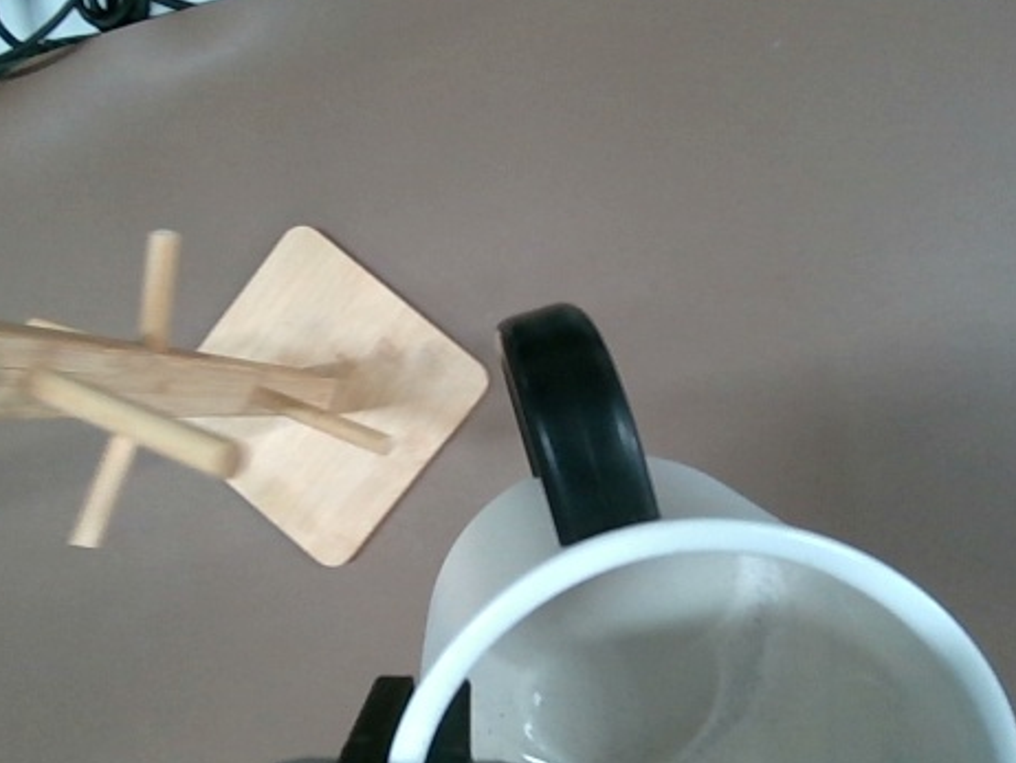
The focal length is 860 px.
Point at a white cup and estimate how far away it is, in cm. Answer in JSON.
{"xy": [713, 660], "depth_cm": 20.4}
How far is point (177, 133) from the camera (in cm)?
55.5
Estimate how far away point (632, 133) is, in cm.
51.5
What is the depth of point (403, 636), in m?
0.540
